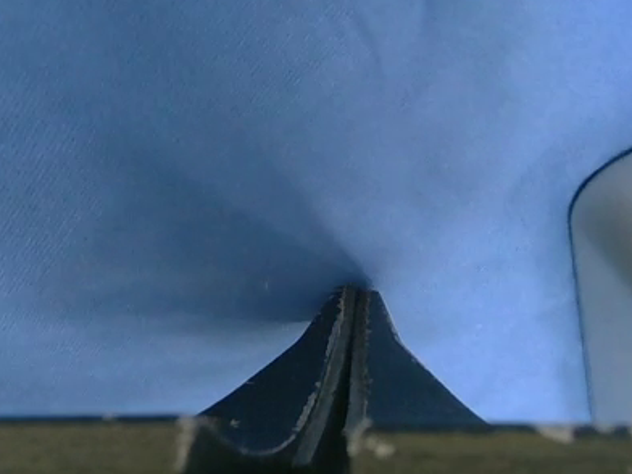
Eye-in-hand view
Ranking the small rectangular shiny metal tray near <627, 253> and the royal-blue cloth drape near <273, 44> by distance from the camera, which comes out farther?

My answer is the small rectangular shiny metal tray.

What's the distance from my viewpoint to the point at <584, 149>, in centimetres?

13.5 cm.

Determine the additional camera distance of the point at <234, 371> over the point at <41, 226>. Report lengths in centimetres.

The gap is 4.6 cm.

Which object lies further away from the lens, the point at <531, 308> or the point at <76, 166>?

The point at <531, 308> is further away.

Give an estimate of the distance between the royal-blue cloth drape near <273, 44> and the small rectangular shiny metal tray near <627, 253>. Report lengths in centimetres.

roughly 9.1 cm

